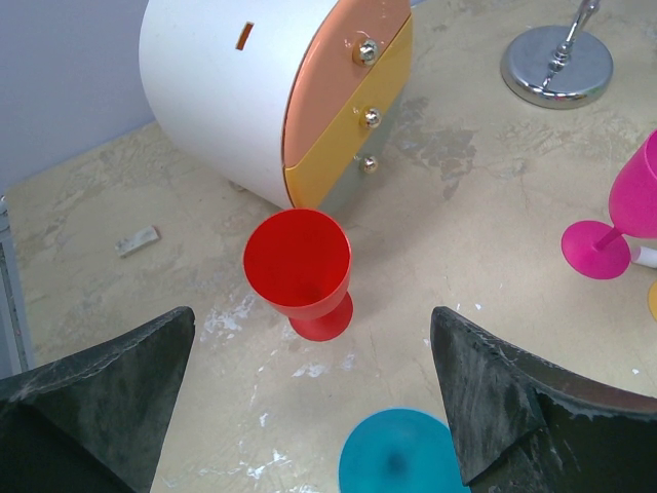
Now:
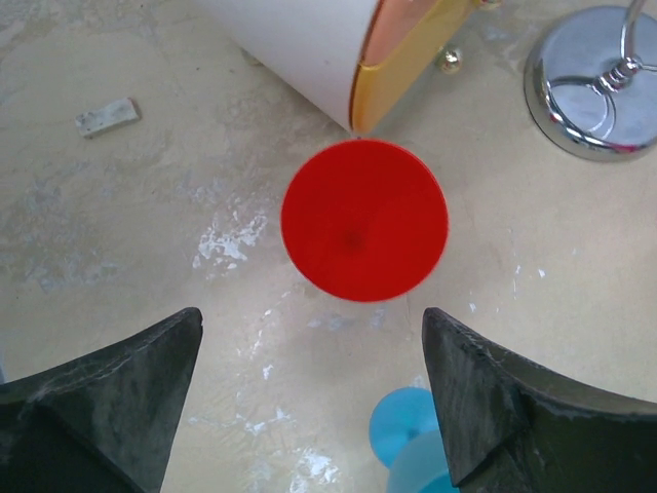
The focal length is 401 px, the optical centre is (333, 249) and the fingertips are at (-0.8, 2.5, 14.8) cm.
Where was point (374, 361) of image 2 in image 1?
[351, 398]
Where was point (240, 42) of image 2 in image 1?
[227, 176]
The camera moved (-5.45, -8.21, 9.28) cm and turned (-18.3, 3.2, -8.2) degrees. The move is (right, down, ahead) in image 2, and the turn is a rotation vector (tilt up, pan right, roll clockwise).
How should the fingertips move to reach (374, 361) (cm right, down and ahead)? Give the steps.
In image 1: (351, 398)
Lens distortion: small
With the camera's turn undone = (351, 398) rotated by (18.3, -3.2, 8.2) degrees = (317, 263)
Disparity in y = 263 - 361 = -98 px
Pixels from centre = 263 - 249 = 14 px
Depth = (focal length * move down - pixels from centre * move ahead) / disparity = (401 * (-8.21) - 14 * 9.28) / (-98) = (-3292.21 - 129.92) / (-98) = -3422.13 / (-98) = 34.9 cm
Right of the camera = (x - centre x) * depth / focal length = (374 - 333) * 34.9 / 401 = 3.6 cm
Down from the camera = (y - centre y) * depth / focal length = (361 - 249) * 34.9 / 401 = 9.7 cm
From the fingertips = (right, down, depth) - fingertips = (3.6, 9.7, 34.9) - (-0.8, 2.5, 14.8) = (4.4, 7.2, 20.1) cm
Would closing now pinch that exact spot? no
